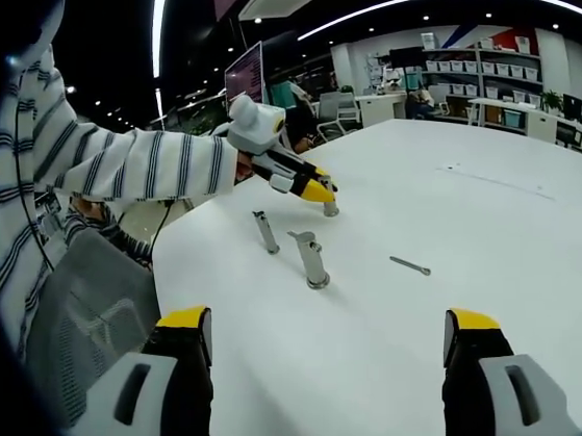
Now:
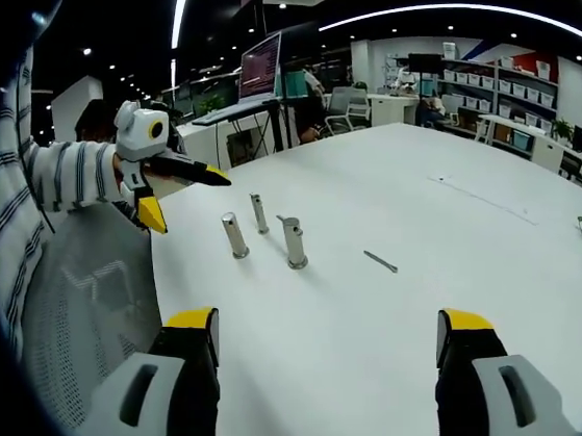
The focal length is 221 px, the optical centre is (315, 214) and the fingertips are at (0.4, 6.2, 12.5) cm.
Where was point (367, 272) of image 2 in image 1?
[398, 279]
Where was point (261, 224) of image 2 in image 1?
[270, 243]
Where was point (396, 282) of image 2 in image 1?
[430, 285]
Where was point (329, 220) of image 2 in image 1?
[344, 228]
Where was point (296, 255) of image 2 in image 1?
[315, 273]
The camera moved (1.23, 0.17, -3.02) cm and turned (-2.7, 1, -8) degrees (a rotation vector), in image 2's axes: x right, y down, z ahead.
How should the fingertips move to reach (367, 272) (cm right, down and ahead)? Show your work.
In image 1: (398, 279)
Lens distortion: too large to triangulate
Depth ≈ 25.8 cm
Right of the camera ≈ 6.4 cm
Down from the camera ≈ 7.0 cm
From the fingertips = (right, down, depth) − fingertips = (6.4, 7.0, 25.8) − (0.4, 6.2, 12.5) = (6.0, 0.8, 13.3) cm
Between the fingers? no
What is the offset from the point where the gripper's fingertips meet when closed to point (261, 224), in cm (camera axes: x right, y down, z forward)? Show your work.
In image 1: (270, 243)
Lens distortion: small
With the camera's turn undone = (270, 243) rotated by (2.7, -1, 8) degrees = (263, 226)
Parallax in x = 263 − 261 = 2 px, too small to triangulate
Depth ≈ 33.3 cm
Right of the camera ≈ -8.3 cm
Down from the camera ≈ 1.4 cm
From the fingertips = (right, down, depth) − fingertips = (-8.3, 1.4, 33.3) − (0.4, 6.2, 12.5) = (-8.7, -4.8, 20.8) cm
Between the fingers? no
